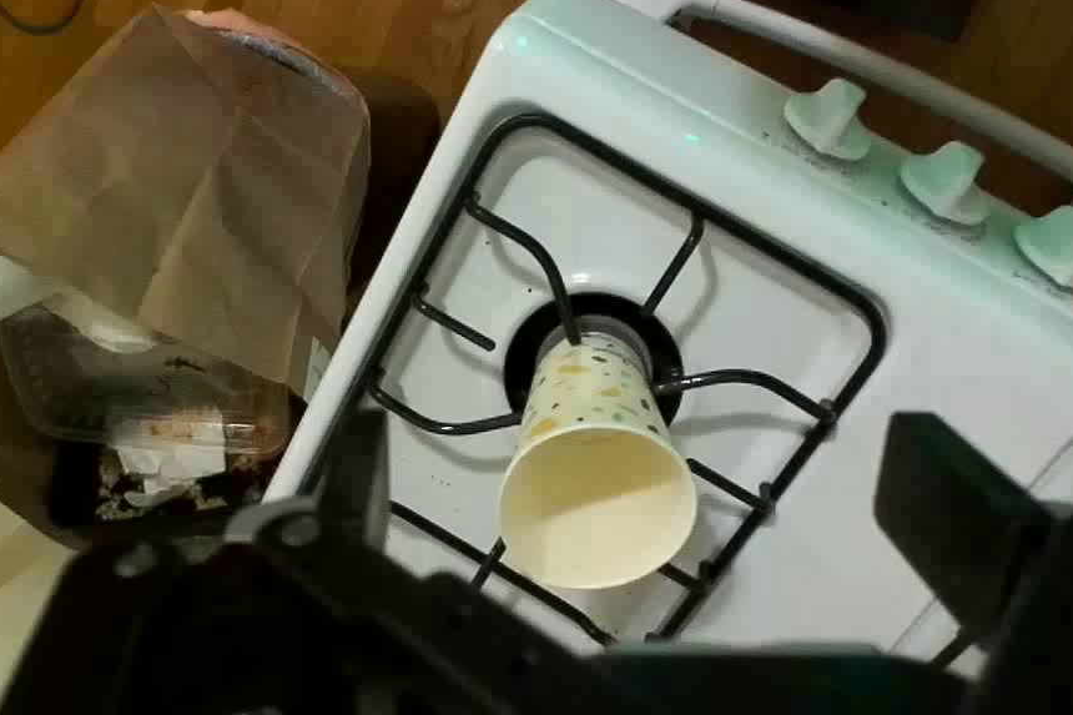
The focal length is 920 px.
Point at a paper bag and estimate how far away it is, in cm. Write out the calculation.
Pixel: (171, 191)
Edges: (46, 106), (350, 244)
Apparent size = √((350 - 46)² + (244 - 106)²) = 334 px
Physical size ≈ 23.4 cm
Depth = focal length · physical size / apparent size = 920 · 23.4 / 334 = 64.5 cm
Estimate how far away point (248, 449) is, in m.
0.79
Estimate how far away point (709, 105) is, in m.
0.45
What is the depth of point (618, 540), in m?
0.42
